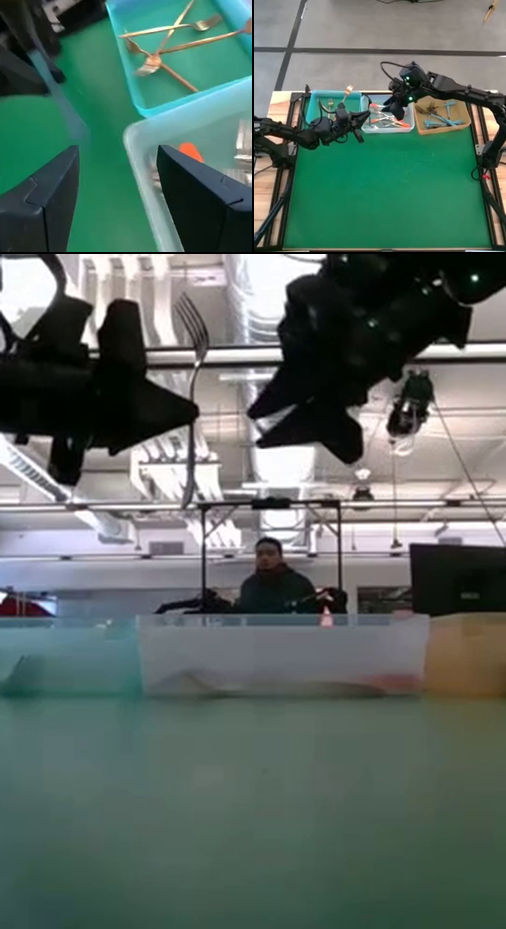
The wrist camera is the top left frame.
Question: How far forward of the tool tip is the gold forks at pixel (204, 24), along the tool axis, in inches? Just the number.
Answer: 13.7

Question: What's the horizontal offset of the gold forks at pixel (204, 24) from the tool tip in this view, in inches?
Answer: right by 6.5

